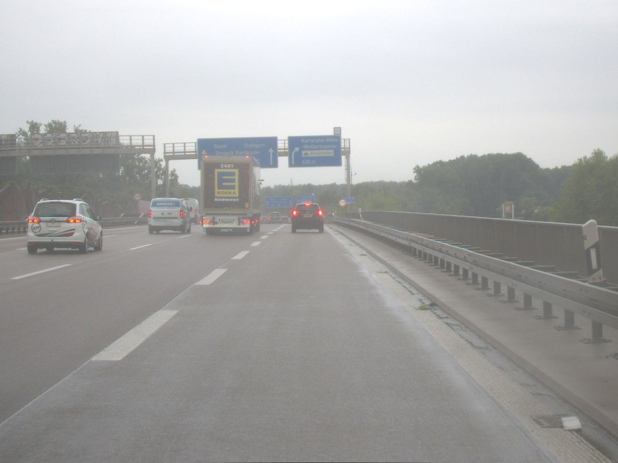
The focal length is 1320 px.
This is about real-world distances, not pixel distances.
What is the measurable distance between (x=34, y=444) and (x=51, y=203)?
30332 mm

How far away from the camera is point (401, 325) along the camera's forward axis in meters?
16.9

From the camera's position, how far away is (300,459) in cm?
806

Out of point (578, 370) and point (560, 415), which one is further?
point (578, 370)

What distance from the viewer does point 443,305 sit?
19533 mm

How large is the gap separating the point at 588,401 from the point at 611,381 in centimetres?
174

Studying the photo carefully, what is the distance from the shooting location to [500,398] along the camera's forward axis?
10.5 meters

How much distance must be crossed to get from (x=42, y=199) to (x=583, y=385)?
30172 mm

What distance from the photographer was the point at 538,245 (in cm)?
2233

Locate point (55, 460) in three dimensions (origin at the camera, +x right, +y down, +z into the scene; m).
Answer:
(-1.54, 1.39, 8.06)

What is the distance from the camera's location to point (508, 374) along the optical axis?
469 inches

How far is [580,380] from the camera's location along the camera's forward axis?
10.8 m

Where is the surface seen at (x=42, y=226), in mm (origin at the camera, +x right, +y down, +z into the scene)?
(-7707, -150, 38272)

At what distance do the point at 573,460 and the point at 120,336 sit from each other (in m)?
8.08

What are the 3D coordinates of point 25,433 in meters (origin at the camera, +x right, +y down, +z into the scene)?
(-1.93, 1.36, 9.01)

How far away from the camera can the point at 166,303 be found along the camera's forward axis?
66.2ft

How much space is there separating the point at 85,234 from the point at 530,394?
2919cm

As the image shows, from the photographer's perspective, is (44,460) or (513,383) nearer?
(44,460)

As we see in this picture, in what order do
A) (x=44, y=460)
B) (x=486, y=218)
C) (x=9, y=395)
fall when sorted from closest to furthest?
(x=44, y=460) → (x=9, y=395) → (x=486, y=218)

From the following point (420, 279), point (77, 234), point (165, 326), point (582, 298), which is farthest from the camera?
point (77, 234)

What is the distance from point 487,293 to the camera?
20.3 metres

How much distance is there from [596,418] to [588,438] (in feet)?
1.57
